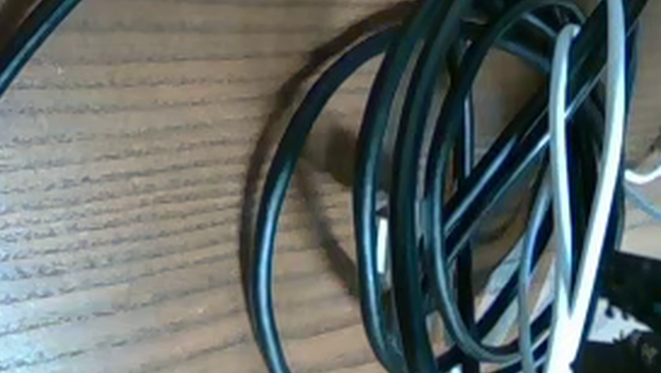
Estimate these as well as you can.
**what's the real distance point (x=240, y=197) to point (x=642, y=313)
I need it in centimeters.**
10.4 cm

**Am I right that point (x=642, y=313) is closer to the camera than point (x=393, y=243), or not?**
no

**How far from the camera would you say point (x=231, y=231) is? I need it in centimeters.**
17.1 cm

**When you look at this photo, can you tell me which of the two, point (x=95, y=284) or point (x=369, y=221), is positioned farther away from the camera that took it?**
point (x=369, y=221)

